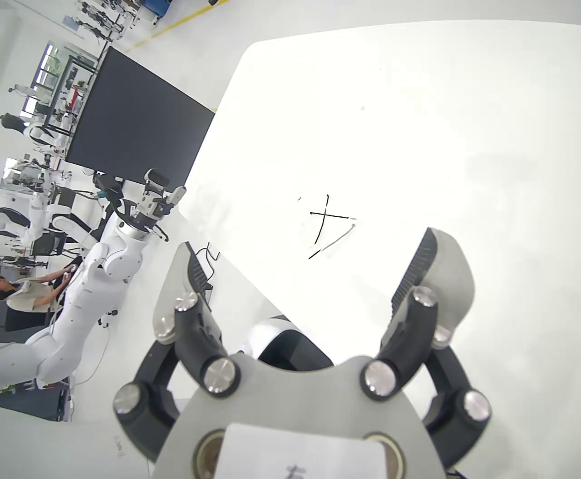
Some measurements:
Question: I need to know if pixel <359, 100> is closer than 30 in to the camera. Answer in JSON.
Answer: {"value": true}

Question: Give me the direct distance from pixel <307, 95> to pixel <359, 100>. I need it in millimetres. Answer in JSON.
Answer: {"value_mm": 133}

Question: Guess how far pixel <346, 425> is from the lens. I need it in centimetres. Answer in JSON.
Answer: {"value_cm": 4.9}

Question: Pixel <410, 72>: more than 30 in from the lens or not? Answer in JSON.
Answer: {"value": false}

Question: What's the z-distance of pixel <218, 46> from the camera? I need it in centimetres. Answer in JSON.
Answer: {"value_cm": 245.5}

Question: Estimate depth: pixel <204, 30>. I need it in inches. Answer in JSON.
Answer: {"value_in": 112.4}

